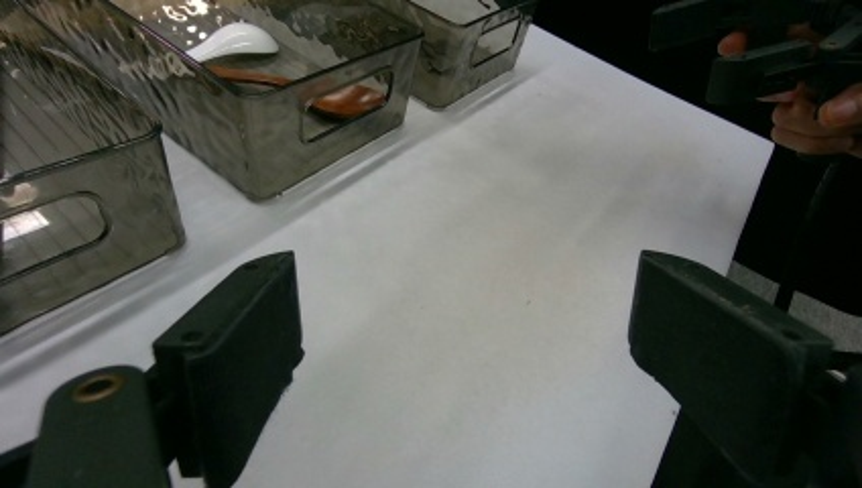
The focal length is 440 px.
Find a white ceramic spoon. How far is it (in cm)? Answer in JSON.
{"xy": [240, 37], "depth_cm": 36.0}
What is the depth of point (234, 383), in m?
0.070
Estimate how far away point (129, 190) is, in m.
0.195
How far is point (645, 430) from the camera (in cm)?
23.2
